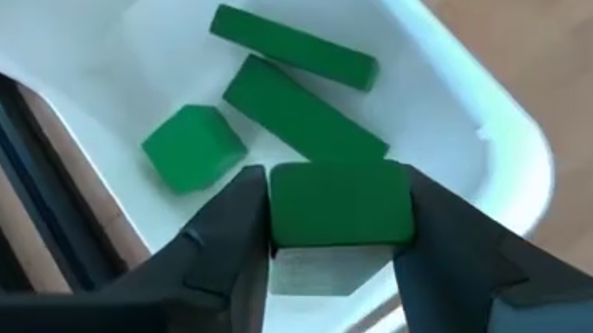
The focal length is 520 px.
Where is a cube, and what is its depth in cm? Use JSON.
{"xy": [194, 150], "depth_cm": 22.8}
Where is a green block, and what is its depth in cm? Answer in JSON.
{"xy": [340, 208], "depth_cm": 8.8}
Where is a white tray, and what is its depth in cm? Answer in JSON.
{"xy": [472, 137], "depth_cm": 22.7}
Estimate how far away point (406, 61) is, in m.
0.237
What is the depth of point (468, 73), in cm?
17.1
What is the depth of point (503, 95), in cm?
15.2
